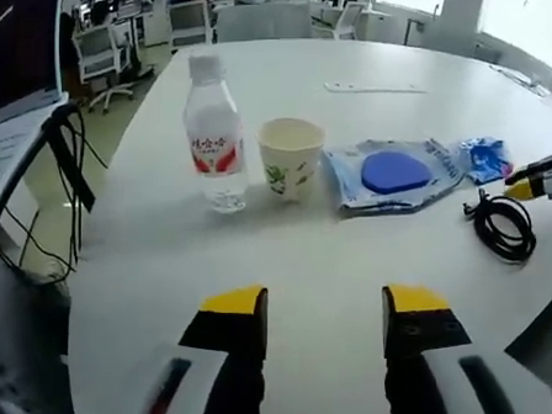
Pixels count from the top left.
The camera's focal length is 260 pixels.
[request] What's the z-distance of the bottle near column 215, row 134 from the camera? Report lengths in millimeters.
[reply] The depth is 220mm.
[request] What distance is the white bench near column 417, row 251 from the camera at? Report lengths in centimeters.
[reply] 24.9cm, roughly.
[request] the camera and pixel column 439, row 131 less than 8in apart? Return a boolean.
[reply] False
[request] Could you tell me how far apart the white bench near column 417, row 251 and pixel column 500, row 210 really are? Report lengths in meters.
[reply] About 0.170m, straight-line.
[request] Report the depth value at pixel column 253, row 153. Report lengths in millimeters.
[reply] About 375mm from the camera.
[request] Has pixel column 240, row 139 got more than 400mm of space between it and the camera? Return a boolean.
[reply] False
